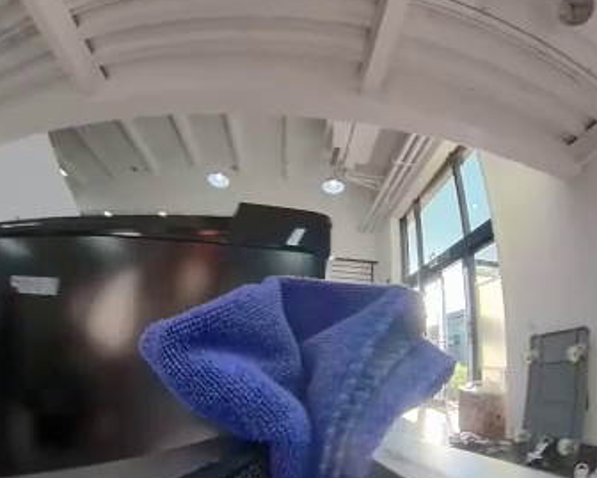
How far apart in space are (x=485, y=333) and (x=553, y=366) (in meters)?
1.620

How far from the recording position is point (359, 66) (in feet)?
5.500

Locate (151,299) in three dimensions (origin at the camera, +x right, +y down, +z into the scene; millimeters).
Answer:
(-89, 34, 149)

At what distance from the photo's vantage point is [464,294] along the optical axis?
3773 millimetres

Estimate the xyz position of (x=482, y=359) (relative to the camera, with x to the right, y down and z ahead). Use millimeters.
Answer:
(2655, 1632, 3090)

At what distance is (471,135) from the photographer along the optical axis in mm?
1721

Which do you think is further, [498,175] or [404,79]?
[498,175]

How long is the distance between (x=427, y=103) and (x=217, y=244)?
200.3 centimetres

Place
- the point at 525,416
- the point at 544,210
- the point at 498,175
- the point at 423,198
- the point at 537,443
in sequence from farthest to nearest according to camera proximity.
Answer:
the point at 423,198
the point at 498,175
the point at 544,210
the point at 525,416
the point at 537,443

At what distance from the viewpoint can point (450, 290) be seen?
4266mm

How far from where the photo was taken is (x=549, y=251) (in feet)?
6.574

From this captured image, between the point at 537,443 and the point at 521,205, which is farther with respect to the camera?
the point at 521,205

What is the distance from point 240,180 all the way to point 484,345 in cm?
629.5

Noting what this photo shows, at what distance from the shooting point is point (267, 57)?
166.9cm

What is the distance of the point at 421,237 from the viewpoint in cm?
560.4

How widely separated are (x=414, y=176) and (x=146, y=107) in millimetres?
5129

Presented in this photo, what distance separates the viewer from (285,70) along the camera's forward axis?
167.2cm
